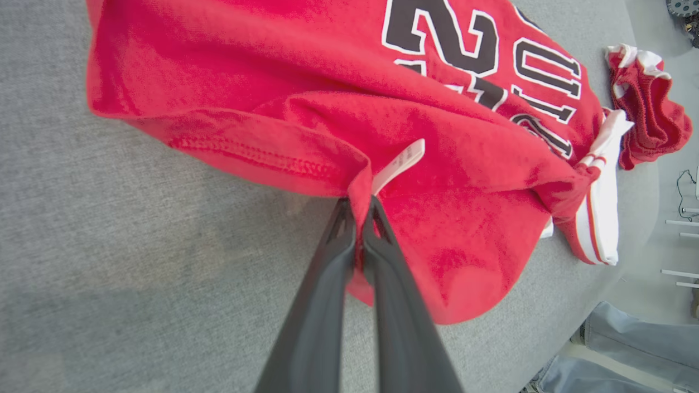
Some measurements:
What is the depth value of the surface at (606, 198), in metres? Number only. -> 0.225
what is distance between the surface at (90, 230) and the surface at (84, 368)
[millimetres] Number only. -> 59
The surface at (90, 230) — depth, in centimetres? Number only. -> 11.1
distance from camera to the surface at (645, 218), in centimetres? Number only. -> 39.5
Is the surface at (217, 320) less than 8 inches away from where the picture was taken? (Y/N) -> Y
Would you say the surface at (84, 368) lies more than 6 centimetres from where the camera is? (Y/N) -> Y
